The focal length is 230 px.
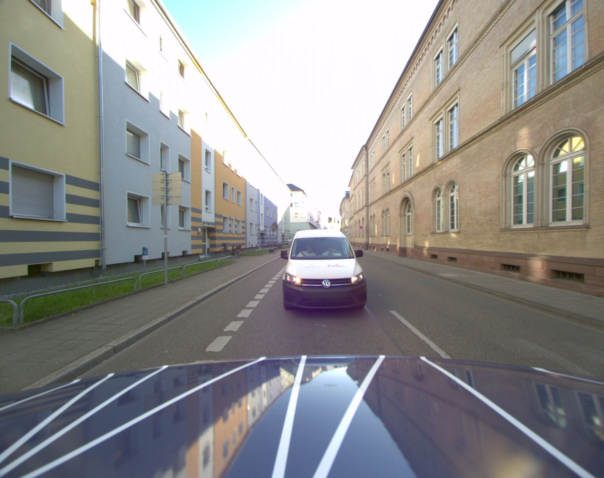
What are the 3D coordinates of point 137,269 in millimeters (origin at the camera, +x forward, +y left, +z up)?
(9719, 6908, -1256)

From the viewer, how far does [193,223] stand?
45.5ft

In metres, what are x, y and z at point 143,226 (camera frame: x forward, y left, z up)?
(10.17, 6.96, 0.55)

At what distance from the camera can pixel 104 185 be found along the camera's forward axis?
811 centimetres

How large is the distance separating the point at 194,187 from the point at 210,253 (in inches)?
201

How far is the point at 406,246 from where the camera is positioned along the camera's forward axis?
62.5 ft

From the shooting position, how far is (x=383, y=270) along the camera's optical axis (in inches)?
486

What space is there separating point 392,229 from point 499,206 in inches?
494

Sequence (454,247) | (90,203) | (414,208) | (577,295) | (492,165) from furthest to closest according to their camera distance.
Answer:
1. (414,208)
2. (454,247)
3. (492,165)
4. (90,203)
5. (577,295)

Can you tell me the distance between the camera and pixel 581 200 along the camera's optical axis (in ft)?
20.6

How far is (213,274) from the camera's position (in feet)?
33.2

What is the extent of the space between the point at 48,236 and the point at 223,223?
39.2ft

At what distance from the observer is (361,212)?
34.2 meters

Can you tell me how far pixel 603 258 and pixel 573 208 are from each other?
1612mm

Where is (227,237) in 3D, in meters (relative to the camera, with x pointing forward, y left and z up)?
(19.09, 6.17, 0.14)

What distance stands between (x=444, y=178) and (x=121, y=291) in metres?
14.9

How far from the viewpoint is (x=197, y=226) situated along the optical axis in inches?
563

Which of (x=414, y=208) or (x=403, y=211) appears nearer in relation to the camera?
(x=414, y=208)

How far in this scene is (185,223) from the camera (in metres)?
13.5

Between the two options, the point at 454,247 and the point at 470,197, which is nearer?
the point at 470,197

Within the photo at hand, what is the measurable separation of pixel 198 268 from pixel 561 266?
13420mm

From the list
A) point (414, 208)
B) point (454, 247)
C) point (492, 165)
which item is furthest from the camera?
point (414, 208)

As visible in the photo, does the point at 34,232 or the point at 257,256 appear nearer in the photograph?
the point at 34,232
